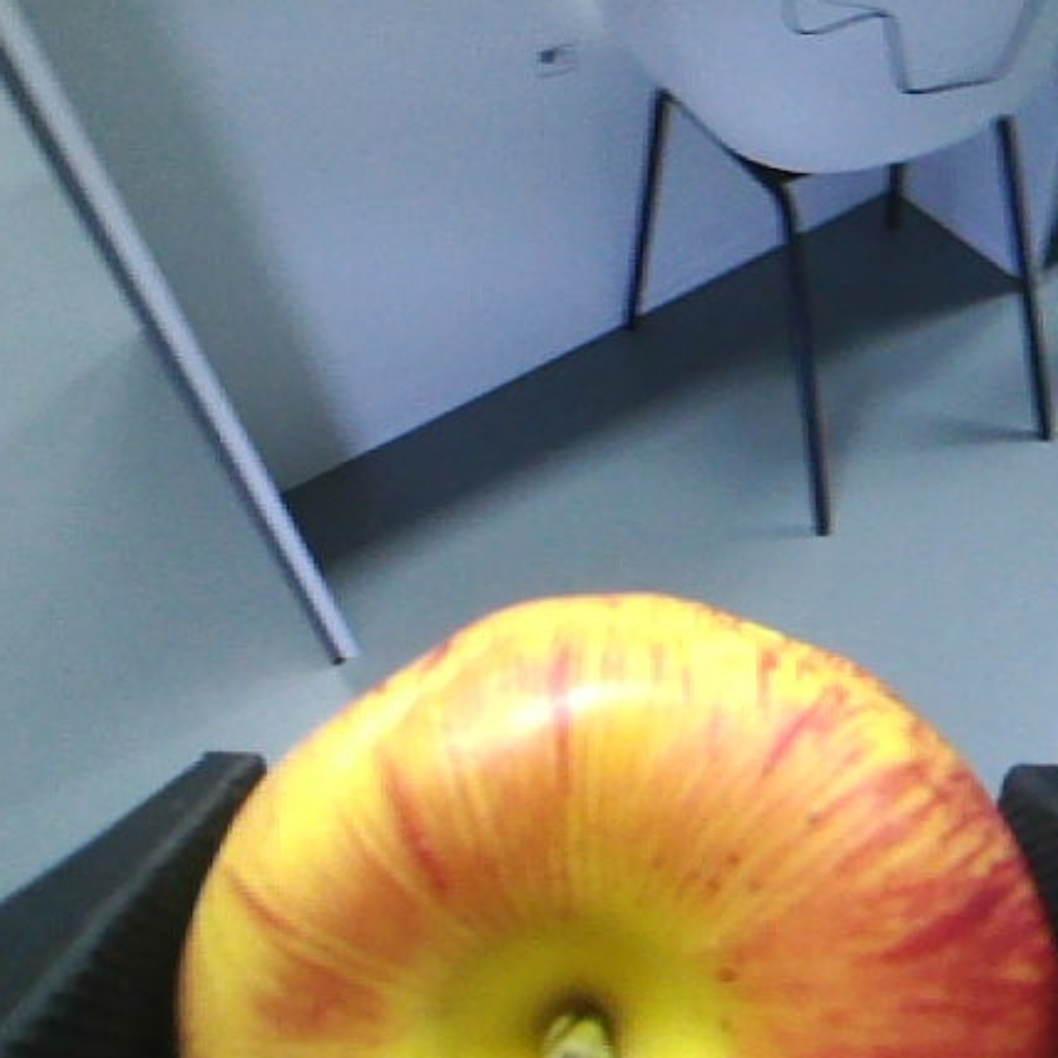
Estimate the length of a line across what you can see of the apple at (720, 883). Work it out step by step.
True size ≈ 6.5 cm
Opposite edges: (206, 883), (1032, 883)
Apparent size = 1032 − 206 = 826 px
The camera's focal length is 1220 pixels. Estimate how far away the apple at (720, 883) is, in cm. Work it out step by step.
Distance from the camera = focal length × true size ÷ apparent size = 1220 × 6.5 ÷ 826 = 9.6 cm
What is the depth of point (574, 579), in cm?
161.1
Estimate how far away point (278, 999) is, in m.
0.09
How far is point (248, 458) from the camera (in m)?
1.27
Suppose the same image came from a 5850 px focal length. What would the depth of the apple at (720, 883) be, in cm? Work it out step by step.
Distance from the camera = focal length × true size ÷ apparent size = 5850 × 6.5 ÷ 826 = 46.0 cm
